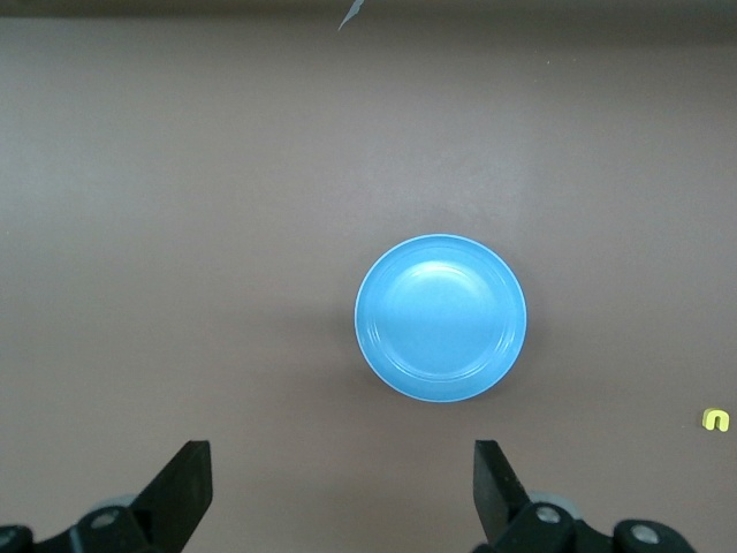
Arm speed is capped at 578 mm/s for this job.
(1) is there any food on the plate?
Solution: No, the plate is empty.
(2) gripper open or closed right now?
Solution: The gripper is open, with its two fingers well apart.
(3) Which is nearer to us in this shot, the spot at <54, 471> or the spot at <364, 105>? Use a full sentence.
Solution: Depth-wise, of the spot at <54, 471> and the spot at <364, 105>, the nearer is the spot at <364, 105>.
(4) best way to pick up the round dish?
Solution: Grip it gently by the rim.
(5) please estimate depth for the spot at <358, 25>
Use a full sentence.
Solution: The spot at <358, 25> has a depth from the camera of 52.5 centimetres.
(6) Range to the blue plate @ <440, 317>? Use a full sentence.
Solution: The distance from the camera to the blue plate @ <440, 317> is 53.3 centimetres.
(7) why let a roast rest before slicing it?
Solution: Resting helps the meat hold on to its juices when it's cut.
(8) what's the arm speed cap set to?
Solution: 578 mm/s
(9) From where this photo was taken, how far away is the spot at <245, 495>? Use a full sentence.
Solution: The estimated depth of the spot at <245, 495> from the camera is 59.1 centimetres.
